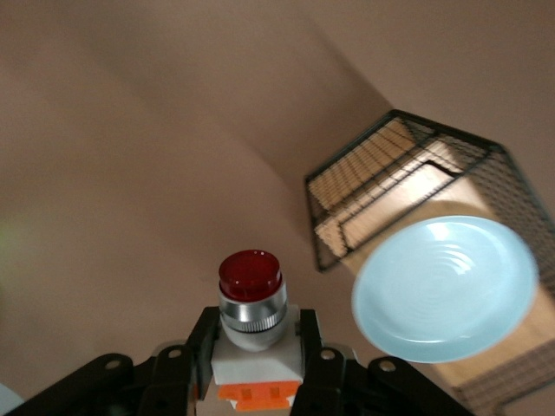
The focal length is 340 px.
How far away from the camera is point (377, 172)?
0.34m

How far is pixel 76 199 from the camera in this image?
1.711ft

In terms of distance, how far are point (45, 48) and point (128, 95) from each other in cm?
11.9

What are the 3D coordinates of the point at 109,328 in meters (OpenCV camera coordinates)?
(-0.314, 0.216, 0.614)

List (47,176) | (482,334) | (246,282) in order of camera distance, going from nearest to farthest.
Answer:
1. (246,282)
2. (482,334)
3. (47,176)

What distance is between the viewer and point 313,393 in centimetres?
9.0

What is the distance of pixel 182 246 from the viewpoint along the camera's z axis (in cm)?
54.4

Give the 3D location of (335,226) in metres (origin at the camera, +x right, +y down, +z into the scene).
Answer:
(0.052, 0.014, 0.318)

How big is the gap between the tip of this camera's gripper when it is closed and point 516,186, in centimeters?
22.2

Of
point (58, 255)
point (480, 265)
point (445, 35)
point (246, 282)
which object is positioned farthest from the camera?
point (58, 255)

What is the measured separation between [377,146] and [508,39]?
215 millimetres

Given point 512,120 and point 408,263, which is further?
point 512,120

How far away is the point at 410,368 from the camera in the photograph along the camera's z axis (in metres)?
0.11

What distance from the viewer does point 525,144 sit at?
0.46 meters

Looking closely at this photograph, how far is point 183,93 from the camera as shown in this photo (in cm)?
45.5

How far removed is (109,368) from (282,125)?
1.320 feet

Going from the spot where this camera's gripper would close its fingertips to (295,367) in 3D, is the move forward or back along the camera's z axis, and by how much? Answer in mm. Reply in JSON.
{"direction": "back", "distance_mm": 36}

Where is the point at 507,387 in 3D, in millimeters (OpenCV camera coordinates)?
(274, 212, 402)

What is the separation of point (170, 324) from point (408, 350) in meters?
0.41

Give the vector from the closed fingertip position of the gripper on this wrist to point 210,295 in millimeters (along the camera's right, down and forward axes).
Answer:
(-110, 81, 413)

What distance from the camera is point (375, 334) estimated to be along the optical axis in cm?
38.2

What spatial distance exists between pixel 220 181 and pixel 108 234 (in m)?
0.21

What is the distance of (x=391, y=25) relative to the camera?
16.35 inches

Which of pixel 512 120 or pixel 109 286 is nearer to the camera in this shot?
pixel 512 120

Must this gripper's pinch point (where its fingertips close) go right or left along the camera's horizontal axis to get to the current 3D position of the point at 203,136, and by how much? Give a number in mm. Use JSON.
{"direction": "left", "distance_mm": 99}

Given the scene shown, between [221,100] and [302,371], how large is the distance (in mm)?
400

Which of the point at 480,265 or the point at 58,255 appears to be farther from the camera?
the point at 58,255
